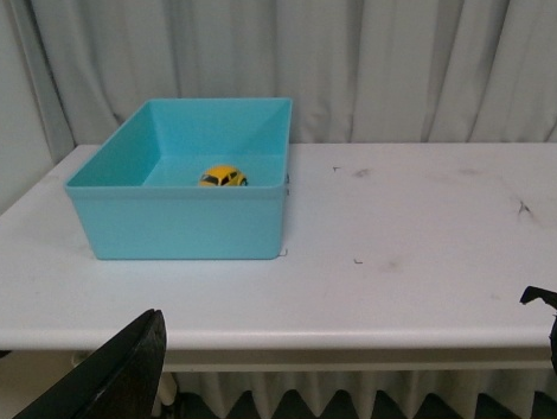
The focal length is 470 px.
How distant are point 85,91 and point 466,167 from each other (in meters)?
0.631

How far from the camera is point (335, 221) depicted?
630 millimetres

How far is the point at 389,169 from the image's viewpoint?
2.565 ft

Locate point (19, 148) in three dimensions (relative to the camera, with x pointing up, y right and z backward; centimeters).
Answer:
(9.0, -38.5, -72.3)

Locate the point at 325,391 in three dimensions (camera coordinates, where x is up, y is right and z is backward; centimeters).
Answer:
(-36.7, 9.5, -94.8)

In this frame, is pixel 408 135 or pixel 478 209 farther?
pixel 408 135

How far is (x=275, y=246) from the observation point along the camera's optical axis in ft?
1.778

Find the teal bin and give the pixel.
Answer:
(177,224)

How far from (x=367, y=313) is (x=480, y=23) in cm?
47.9

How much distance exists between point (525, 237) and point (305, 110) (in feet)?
1.254

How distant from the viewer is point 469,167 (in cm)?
78.1

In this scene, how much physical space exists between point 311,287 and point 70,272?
0.906 feet

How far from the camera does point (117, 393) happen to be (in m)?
0.081

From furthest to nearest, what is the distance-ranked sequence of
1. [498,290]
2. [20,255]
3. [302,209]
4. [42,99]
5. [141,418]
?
[42,99] > [302,209] > [20,255] > [498,290] > [141,418]

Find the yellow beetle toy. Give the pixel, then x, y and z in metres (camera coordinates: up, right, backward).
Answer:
(224,176), at (0.047, -0.076, -0.685)

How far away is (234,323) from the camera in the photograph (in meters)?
0.468

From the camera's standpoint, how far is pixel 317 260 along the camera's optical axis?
549mm

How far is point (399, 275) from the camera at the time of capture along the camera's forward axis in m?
0.520

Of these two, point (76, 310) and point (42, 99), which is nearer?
point (76, 310)
